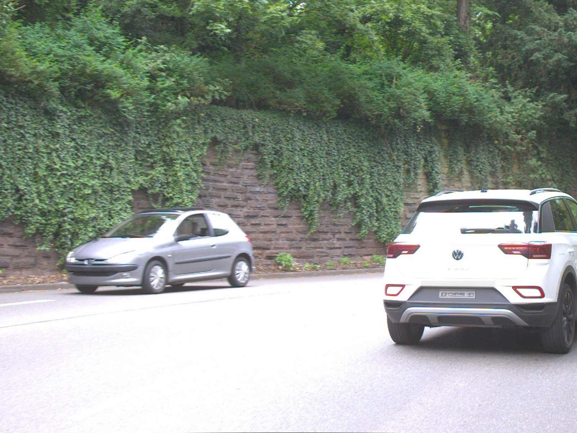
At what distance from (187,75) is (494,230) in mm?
16058

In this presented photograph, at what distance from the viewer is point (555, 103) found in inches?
1463

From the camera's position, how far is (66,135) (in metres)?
23.9

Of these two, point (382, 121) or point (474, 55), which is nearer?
point (382, 121)

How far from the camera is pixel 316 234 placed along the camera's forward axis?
29.6 metres

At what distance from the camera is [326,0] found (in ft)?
96.1

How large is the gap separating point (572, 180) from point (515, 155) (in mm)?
3287

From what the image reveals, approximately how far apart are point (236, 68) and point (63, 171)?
5.82 m

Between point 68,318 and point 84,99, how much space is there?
10314mm

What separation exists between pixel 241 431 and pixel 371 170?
76.4ft

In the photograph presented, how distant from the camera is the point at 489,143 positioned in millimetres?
35198

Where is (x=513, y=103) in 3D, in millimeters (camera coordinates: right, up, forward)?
(6672, 3334, 36702)

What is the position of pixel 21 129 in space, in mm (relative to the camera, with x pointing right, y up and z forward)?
(-5001, 1623, 23143)

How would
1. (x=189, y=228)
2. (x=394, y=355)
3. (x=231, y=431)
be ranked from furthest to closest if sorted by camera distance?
(x=189, y=228) → (x=394, y=355) → (x=231, y=431)

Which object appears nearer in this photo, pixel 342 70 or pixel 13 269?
pixel 13 269

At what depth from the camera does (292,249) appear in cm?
2904

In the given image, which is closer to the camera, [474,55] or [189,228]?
[189,228]

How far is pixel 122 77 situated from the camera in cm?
2495

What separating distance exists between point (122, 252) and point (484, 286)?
1041 centimetres

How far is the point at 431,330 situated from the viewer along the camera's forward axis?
37.2ft

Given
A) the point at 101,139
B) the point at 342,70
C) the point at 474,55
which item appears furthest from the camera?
the point at 474,55

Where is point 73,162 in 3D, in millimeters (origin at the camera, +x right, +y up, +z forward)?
(-4182, 1031, 23946)

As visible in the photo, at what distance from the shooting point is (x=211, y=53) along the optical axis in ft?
105
